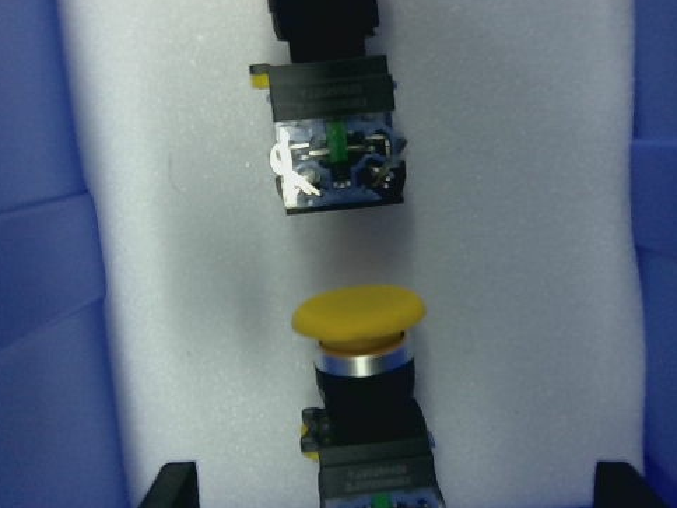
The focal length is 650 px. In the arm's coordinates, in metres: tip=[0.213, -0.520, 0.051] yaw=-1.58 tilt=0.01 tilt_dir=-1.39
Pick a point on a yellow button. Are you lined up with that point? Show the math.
Yellow button: pixel (364, 421)
Where the gripper would land: (396, 439)
Error right in the picture ≈ -0.009 m
Error up in the picture ≈ 0.005 m
Picture right, in the arm's axes = (cos(yaw), sin(yaw)) = (cos(-1.58), sin(-1.58)) = (-0.009, -1.000)
Picture up, in the arm's axes = (-sin(yaw), cos(yaw)) = (1.000, -0.009)
Move = error right × picture right + error up × picture up = -0.009 × (-0.009, -1.000) + 0.005 × (1.000, -0.009) = (0.005, 0.009) m
Target = tip + move = (0.213, -0.520) + (0.005, 0.009) = (0.218, -0.511) m
Length of the move = √(0.005² + 0.009²) = 0.010 m
Lined up (within 0.02 m)? 0.010 < 0.02, so yes
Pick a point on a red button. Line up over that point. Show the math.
Red button: pixel (321, 59)
Where the gripper would land: (396, 439)
Error right in the picture ≈ -0.019 m
Error up in the picture ≈ 0.104 m
Picture right, in the arm's axes = (cos(yaw), sin(yaw)) = (cos(-1.58), sin(-1.58)) = (-0.009, -1.000)
Picture up, in the arm's axes = (-sin(yaw), cos(yaw)) = (1.000, -0.009)
Move = error right × picture right + error up × picture up = -0.019 × (-0.009, -1.000) + 0.104 × (1.000, -0.009) = (0.104, 0.018) m
Target = tip + move = (0.213, -0.520) + (0.104, 0.018) = (0.317, -0.502) m
Length of the move = √(0.104² + 0.018²) = 0.106 m
Already lined up (within 0.02 m)? 0.106 ≥ 0.02, so no
